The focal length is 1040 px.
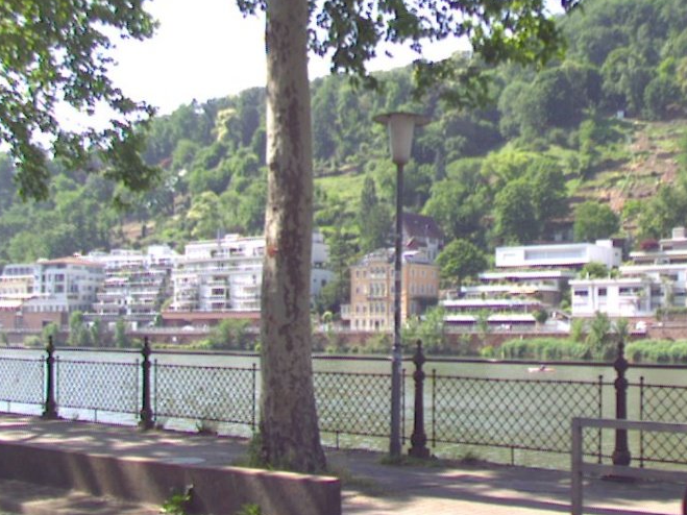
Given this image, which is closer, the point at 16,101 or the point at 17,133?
the point at 17,133

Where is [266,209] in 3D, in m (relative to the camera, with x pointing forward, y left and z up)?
(9.74, 0.71, 0.43)

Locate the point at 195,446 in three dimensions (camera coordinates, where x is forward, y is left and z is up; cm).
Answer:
(1117, 159, -198)

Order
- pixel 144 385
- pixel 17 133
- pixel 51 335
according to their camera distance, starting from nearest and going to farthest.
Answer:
pixel 144 385 → pixel 51 335 → pixel 17 133

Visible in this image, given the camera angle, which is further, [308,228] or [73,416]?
[73,416]

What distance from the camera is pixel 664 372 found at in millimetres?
9535

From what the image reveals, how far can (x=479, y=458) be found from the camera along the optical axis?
10.3 m

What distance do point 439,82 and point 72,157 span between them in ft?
33.2

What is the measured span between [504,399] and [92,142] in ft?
45.0

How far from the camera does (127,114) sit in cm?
2103

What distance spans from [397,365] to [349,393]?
4.31 feet

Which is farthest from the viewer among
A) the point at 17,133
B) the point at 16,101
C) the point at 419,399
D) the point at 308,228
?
the point at 16,101

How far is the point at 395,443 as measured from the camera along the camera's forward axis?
11.0m

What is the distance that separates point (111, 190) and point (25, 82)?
303 centimetres

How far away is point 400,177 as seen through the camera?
37.1ft

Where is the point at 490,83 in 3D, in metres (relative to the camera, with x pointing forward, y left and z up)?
(14.13, -1.99, 2.27)

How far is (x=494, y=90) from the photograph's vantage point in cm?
1395

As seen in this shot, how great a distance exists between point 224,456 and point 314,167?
2861 millimetres

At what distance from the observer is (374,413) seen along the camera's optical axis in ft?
38.9

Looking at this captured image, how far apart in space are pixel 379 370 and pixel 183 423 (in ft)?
11.8

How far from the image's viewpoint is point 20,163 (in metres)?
22.2

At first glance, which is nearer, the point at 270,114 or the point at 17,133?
the point at 270,114

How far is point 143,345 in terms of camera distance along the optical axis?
14902mm
